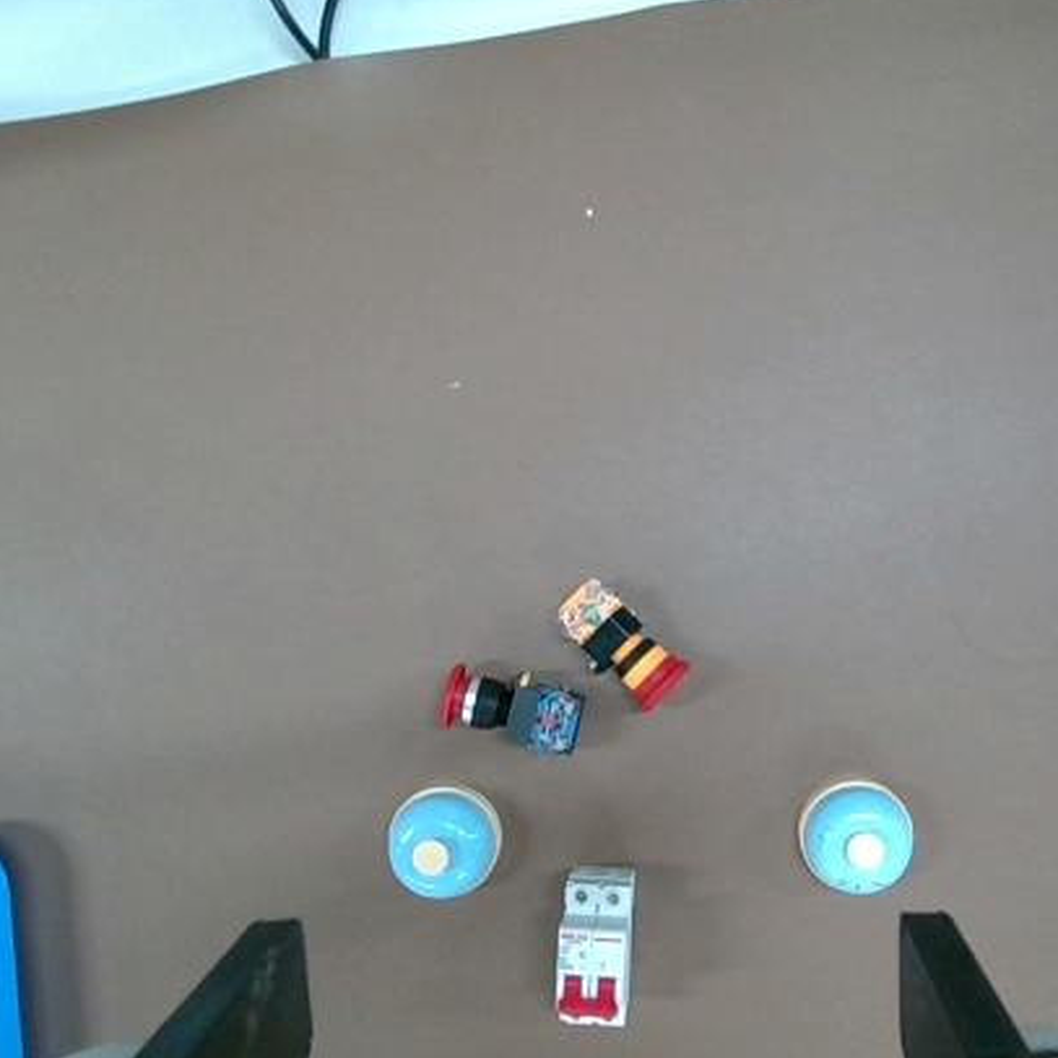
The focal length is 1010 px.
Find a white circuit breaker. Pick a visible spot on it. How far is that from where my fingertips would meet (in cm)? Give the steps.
Where the fingertips would meet: pixel (602, 934), depth: about 16.4 cm
White circuit breaker: pixel (596, 929), depth: about 53.0 cm
Ahead = object depth - fingertip depth = 53.0 - 16.4 = 36.6 cm
Right of the fingertips: about -2.7 cm
Down from the fingertips: about 13.1 cm
Straight-line distance = sqrt(ahead^2 + right^2 + down^2) = sqrt(36.6^2 + (-2.7)^2 + 13.1^2) = 39.0 cm
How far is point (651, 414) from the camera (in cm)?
58.9
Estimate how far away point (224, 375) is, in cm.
59.7
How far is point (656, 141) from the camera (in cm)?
59.1
